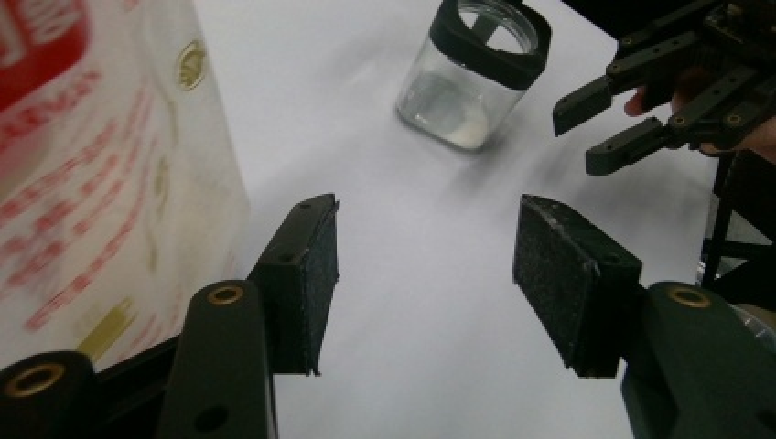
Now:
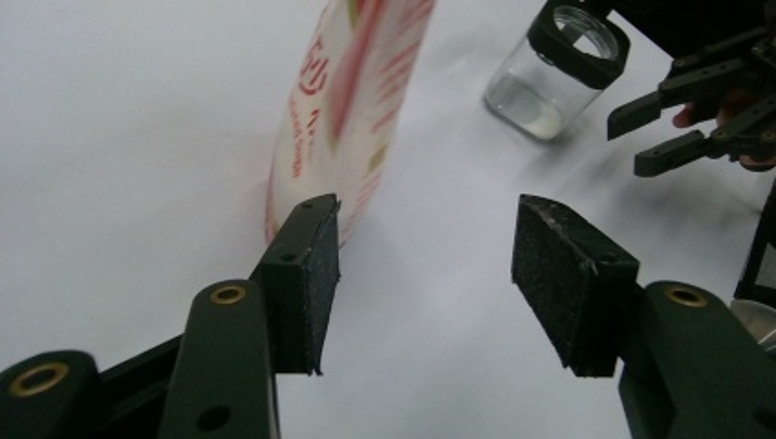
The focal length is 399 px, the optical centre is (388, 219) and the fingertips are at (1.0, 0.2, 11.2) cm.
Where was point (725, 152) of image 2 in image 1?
[686, 141]
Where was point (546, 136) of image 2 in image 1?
[472, 145]
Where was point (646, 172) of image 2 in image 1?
[600, 170]
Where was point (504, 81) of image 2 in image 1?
[417, 86]
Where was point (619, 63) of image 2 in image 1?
[540, 57]
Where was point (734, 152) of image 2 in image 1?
[695, 140]
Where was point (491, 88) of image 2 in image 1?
[403, 97]
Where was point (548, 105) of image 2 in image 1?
[473, 106]
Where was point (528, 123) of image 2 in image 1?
[450, 132]
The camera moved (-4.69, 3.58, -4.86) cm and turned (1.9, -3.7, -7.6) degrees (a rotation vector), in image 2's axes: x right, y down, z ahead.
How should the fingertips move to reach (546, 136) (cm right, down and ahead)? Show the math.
Same point in image 1: (472, 145)
Lens distortion: small
Without the rotation = (472, 145) rotated by (-1.9, 3.7, 7.6) degrees = (507, 171)
Parallax in x = 507 - 546 = -39 px
Pixels from centre = 507 - 388 = 119 px
Depth = (focal length · move right - pixels from centre · move ahead) / parallax = (399 · (-4.69) - 119 · (-4.86)) / (-39) = (-1871.31 - (-578.34)) / (-39) = -1292.97 / (-39) = 33.2 cm
Right of the camera = (x - centre x) · depth / focal length = (546 - 388) · 33.2 / 399 = 13.1 cm
Down from the camera = (y - centre y) · depth / focal length = (136 - 219) · 33.2 / 399 = -6.9 cm
Offset = (right, down, depth) - fingertips = (13.1, -6.9, 33.2) - (1.0, 0.2, 11.2) = (12.1, -7.1, 22.0) cm
Between the fingers? no
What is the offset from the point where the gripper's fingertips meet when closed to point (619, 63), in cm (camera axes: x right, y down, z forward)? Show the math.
Same point in image 1: (540, 57)
Lens distortion: small
Without the rotation = (540, 57) rotated by (-1.9, 3.7, 7.6) degrees = (588, 91)
Parallax in x = 588 - 619 = -31 px
Pixels from centre = 588 - 388 = 200 px
Depth = (focal length · move right - pixels from centre · move ahead) / parallax = (399 · (-4.69) - 200 · (-4.86)) / (-31) = (-1871.31 - (-972)) / (-31) = -899.31 / (-31) = 29.0 cm
Right of the camera ≈ 17.0 cm
Down from the camera ≈ -11.5 cm
Offset = (right, down, depth) - fingertips = (17.0, -11.5, 29.0) - (1.0, 0.2, 11.2) = (16.0, -11.7, 17.8) cm
Between the fingers? no
